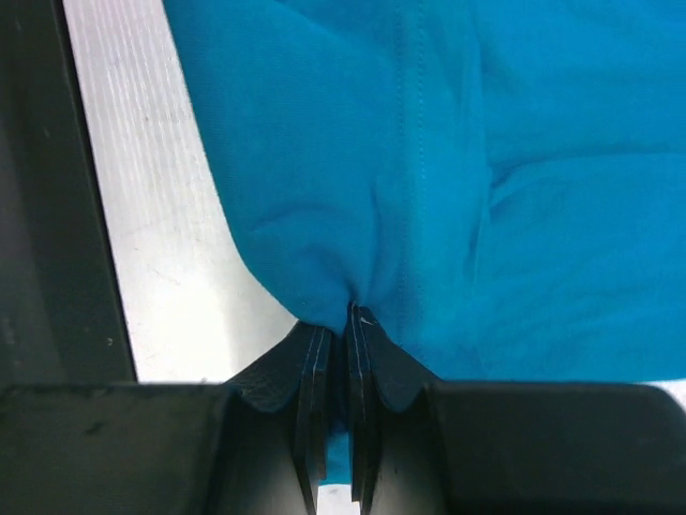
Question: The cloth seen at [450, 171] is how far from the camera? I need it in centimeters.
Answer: Roughly 15 centimeters

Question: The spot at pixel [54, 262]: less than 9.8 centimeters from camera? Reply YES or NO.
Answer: NO

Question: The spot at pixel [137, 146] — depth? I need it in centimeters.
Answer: Roughly 18 centimeters

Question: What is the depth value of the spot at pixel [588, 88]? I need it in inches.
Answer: Roughly 6 inches

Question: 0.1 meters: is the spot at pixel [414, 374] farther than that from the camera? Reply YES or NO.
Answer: NO

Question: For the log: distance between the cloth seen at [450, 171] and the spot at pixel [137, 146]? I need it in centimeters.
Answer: Roughly 13 centimeters

